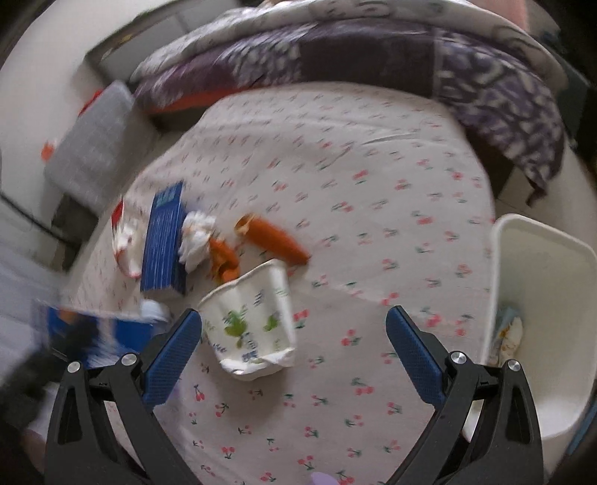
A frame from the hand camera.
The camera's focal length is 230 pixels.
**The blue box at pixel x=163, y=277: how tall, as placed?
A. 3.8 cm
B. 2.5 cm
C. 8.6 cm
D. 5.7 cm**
A

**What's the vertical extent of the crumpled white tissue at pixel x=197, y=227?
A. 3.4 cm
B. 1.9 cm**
A

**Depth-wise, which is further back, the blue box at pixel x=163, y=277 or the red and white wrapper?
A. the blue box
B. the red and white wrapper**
B

